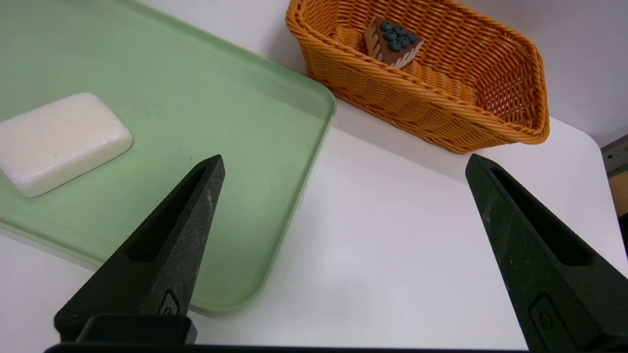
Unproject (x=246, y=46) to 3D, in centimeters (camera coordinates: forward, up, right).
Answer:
(39.1, 16.3, -8.6)

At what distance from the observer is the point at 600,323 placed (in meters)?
0.061

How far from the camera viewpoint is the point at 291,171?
0.318 meters

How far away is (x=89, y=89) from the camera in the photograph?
0.998ft

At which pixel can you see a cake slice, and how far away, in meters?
(393,42), 0.364 meters

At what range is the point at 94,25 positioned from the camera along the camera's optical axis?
343 millimetres

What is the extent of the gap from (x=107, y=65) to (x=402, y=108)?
1.023ft

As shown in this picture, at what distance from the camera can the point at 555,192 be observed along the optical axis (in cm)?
40.7

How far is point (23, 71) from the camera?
0.295 meters

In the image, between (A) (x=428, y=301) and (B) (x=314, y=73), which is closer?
(A) (x=428, y=301)

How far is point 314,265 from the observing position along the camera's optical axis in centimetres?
27.9

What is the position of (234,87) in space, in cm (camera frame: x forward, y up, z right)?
(35.2, 10.2, -9.1)

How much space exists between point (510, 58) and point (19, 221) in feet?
1.777

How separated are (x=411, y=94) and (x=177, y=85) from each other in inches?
9.47

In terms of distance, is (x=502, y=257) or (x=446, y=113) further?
(x=446, y=113)

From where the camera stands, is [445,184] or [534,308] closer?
[534,308]

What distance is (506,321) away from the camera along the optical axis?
30.0cm

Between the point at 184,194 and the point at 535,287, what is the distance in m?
0.098
